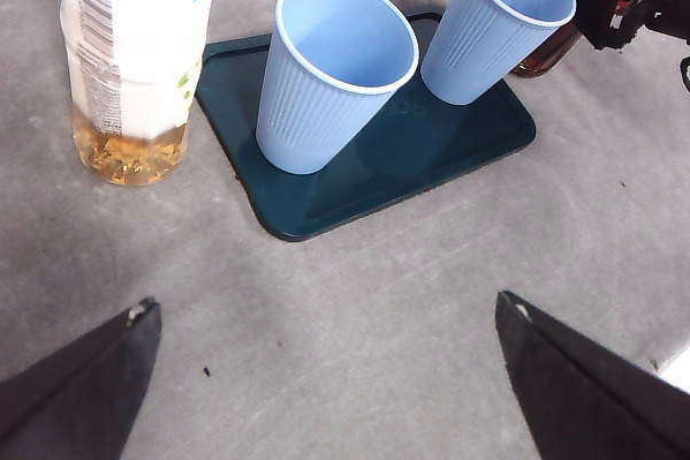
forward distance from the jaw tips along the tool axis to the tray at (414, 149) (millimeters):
292
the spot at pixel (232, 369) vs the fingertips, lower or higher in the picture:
lower
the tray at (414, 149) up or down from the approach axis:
down
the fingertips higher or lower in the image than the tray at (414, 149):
lower
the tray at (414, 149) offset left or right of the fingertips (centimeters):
right: 6.6
